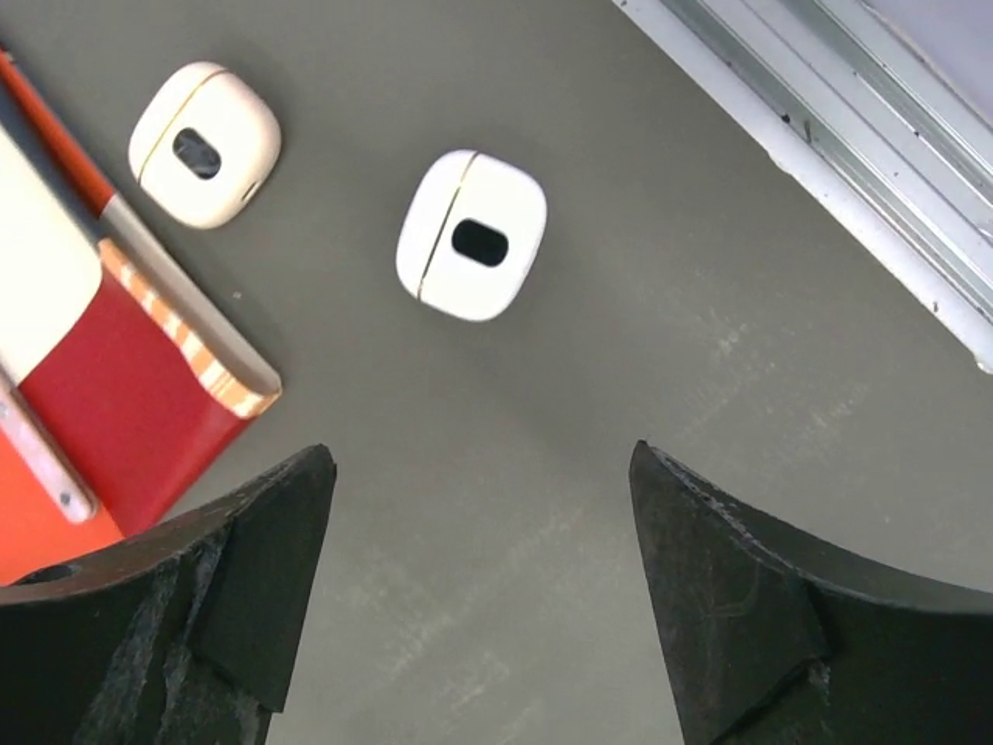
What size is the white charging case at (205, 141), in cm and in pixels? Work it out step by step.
Actual span ≈ 5.2 cm
Edge pixels: (158, 202), (249, 88)
Span in pixels = √((249 - 158)² + (202 - 88)²) = 146 px
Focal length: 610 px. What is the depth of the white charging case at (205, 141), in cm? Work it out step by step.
Distance from the camera = focal length · actual span / span in pixels = 610 · 5.2 / 146 = 21.7 cm
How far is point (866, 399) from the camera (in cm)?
21.0
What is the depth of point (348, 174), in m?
0.225
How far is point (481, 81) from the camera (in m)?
0.212
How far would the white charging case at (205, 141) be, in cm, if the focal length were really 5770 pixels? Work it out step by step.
Distance from the camera = focal length · actual span / span in pixels = 5770 · 5.2 / 146 = 205.5 cm
